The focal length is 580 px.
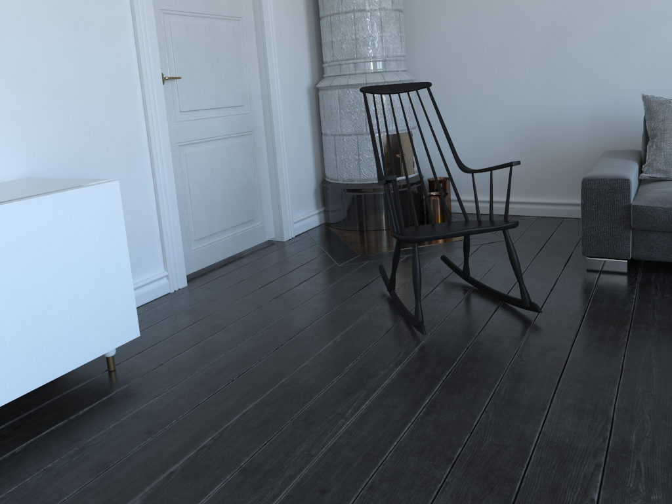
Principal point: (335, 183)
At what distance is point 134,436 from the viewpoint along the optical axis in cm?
177

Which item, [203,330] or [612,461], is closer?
[612,461]

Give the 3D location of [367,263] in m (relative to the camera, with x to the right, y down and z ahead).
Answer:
(0.18, 0.46, 3.32)

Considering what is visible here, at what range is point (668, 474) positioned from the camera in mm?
1428

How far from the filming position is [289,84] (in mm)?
4024

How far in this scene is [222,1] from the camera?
11.5 ft

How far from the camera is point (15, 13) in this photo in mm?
2357

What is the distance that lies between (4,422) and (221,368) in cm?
72

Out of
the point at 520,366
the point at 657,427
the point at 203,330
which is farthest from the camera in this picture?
the point at 203,330

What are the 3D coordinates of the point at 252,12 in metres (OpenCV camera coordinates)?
(-0.54, -1.11, 3.74)

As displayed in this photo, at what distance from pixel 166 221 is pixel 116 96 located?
689 mm

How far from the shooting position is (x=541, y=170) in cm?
405

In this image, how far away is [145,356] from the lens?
2.33 m

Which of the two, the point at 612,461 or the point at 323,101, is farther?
the point at 323,101

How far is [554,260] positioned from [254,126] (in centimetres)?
200

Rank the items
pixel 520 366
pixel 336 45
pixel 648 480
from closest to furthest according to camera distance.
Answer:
pixel 648 480 < pixel 520 366 < pixel 336 45

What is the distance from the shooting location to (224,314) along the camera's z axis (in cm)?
271

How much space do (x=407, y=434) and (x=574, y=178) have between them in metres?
2.79

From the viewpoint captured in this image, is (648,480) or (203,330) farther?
(203,330)

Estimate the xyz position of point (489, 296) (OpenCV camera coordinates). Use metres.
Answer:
(0.71, 0.52, 2.68)

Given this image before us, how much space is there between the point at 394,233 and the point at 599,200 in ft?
3.53

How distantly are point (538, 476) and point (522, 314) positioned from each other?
104 centimetres

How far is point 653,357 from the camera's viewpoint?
201cm
